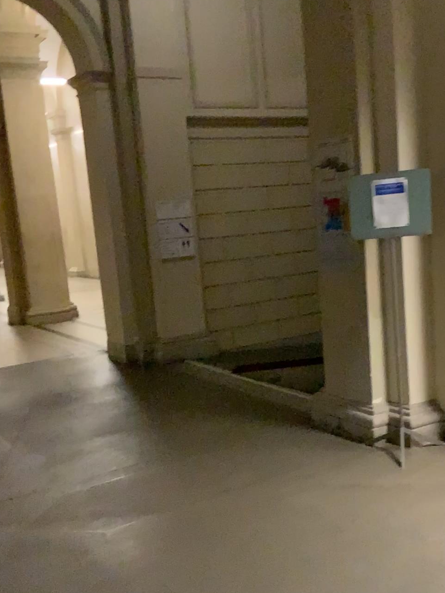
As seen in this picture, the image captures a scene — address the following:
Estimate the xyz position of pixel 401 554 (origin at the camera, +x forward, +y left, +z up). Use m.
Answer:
(3.33, -0.83, -1.20)

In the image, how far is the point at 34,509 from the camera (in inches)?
169

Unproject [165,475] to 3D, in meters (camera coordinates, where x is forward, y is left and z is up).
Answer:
(4.70, 0.36, -1.15)

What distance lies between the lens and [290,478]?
14.6 ft

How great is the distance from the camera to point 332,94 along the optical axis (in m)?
5.00

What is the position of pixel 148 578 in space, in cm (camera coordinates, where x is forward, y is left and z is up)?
(336, 34, -130)

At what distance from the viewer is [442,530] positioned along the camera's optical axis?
11.6 feet

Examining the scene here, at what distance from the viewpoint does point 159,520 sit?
4.01 meters

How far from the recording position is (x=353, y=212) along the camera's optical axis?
4861 millimetres

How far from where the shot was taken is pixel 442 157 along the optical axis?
470 centimetres

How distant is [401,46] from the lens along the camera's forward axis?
4.72 metres

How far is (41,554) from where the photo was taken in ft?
12.2
